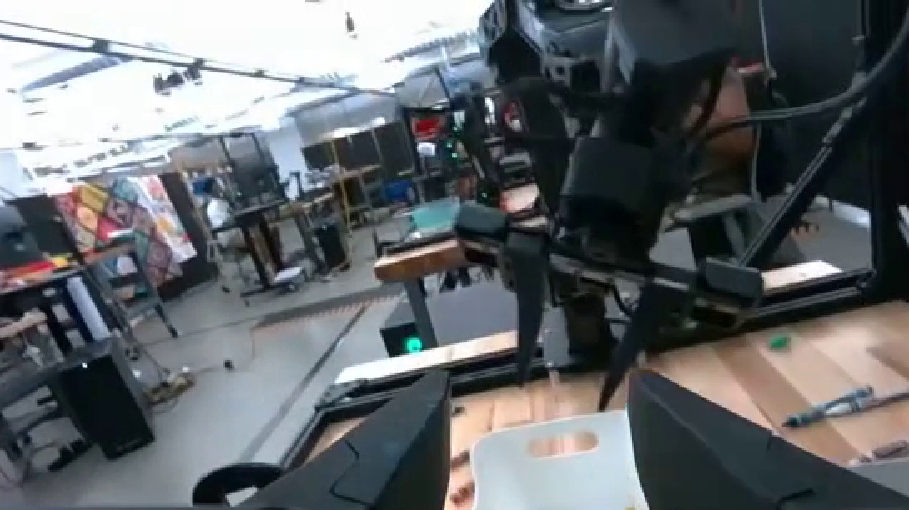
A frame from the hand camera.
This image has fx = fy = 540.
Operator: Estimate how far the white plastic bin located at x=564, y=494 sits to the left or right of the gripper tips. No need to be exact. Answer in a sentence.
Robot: That's 2 inches to the right.
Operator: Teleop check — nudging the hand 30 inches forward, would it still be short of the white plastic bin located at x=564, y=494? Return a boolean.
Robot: False
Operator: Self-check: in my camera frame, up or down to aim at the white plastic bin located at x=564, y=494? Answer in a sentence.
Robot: Go down to aim at the white plastic bin located at x=564, y=494.
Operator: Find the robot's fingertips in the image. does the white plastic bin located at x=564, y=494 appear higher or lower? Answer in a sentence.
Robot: In the image, the white plastic bin located at x=564, y=494 appears lower than the robot's fingertips.
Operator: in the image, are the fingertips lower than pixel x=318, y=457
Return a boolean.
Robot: False.
